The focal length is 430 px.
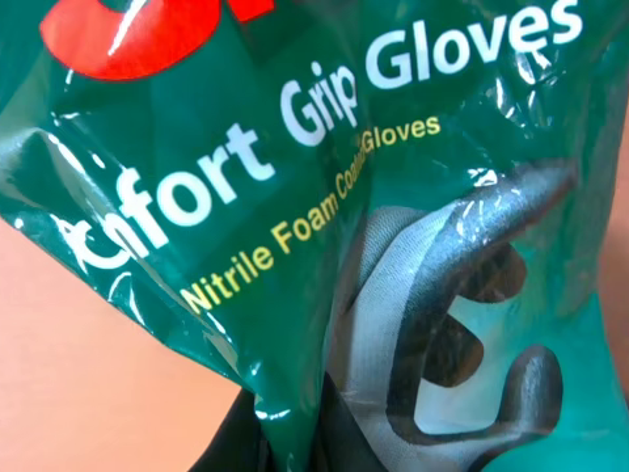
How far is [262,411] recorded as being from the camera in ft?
0.22

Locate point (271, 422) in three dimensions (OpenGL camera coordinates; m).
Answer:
(-0.007, -0.030, -0.068)

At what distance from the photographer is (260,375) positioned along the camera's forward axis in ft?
0.22

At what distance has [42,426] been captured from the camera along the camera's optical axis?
0.29 metres

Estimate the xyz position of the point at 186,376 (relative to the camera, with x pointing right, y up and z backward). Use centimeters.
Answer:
(-9.7, -10.7, -31.8)

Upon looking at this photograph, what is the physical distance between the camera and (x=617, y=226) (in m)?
0.24

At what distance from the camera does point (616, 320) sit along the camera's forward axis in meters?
0.24

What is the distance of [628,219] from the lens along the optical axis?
0.24 metres

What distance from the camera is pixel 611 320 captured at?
240 millimetres

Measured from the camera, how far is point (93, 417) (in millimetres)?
301

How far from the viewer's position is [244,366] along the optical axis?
0.07 metres

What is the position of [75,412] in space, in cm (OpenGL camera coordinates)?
(-17.1, -12.6, -29.4)
